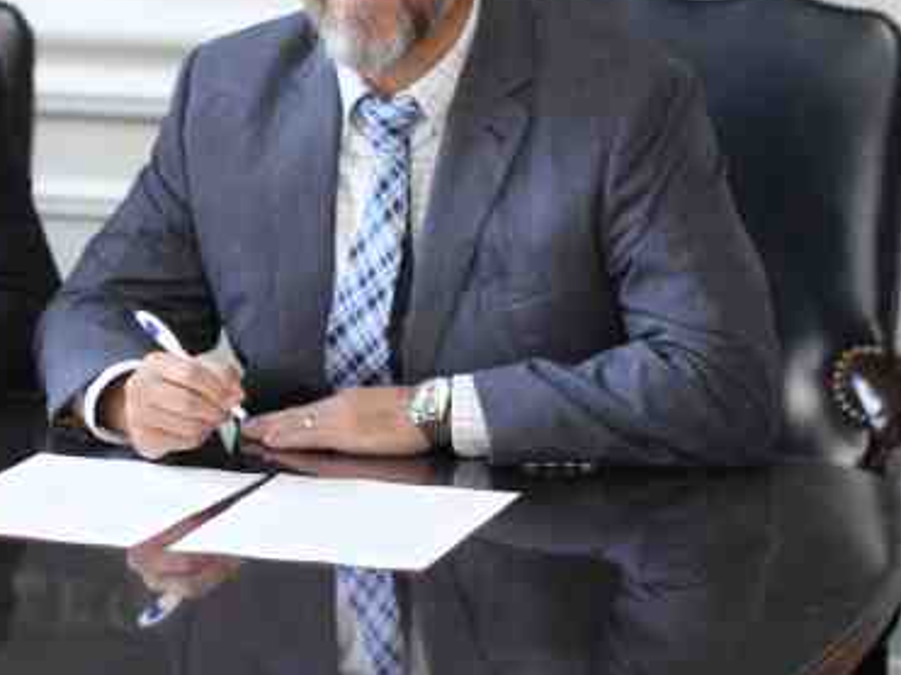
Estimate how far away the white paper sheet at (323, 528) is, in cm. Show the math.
Opposite edges: (170, 549), (518, 493)
Physical size ≈ 30.1 cm
Size in the image = √((518 − 170)² + (549 − 493)²) = 352 px
Focal length ≈ 3030 px
Distance = focal length × physical size / size in the image = 3030 × 30.1 / 352 = 259.1 cm
